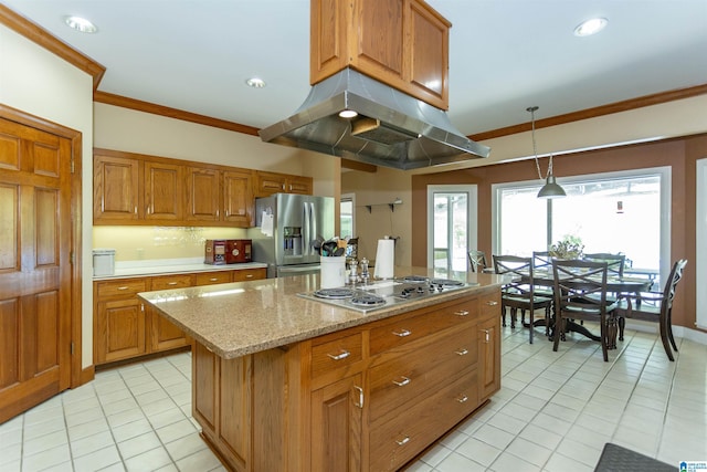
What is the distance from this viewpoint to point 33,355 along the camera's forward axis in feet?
8.03

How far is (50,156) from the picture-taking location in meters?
2.54

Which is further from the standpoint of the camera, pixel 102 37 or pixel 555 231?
pixel 555 231

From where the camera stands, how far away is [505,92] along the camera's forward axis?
134 inches

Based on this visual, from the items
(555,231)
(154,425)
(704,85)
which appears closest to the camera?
(154,425)

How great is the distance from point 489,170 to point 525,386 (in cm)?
383

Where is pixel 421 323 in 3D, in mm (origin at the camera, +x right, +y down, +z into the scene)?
(373, 479, 1812)

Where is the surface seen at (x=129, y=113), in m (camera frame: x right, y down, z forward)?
(-2.43, -1.33, 3.59)

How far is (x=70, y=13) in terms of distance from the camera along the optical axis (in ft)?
7.21

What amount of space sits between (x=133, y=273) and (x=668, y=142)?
624 centimetres

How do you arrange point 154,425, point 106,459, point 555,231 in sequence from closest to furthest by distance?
point 106,459, point 154,425, point 555,231

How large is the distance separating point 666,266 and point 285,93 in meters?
5.00

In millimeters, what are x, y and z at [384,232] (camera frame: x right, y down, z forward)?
(627, -66, 6574)

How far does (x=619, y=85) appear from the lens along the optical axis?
10.6 feet

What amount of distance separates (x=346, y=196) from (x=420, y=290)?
544cm

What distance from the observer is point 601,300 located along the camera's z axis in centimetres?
329

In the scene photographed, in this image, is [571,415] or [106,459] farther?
[571,415]

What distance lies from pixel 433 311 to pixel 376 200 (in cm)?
494

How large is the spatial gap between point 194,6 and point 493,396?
3.51 metres

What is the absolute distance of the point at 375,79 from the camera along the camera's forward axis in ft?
5.82

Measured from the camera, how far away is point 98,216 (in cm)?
321

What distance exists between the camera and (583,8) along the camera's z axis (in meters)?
2.13

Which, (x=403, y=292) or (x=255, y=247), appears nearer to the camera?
(x=403, y=292)
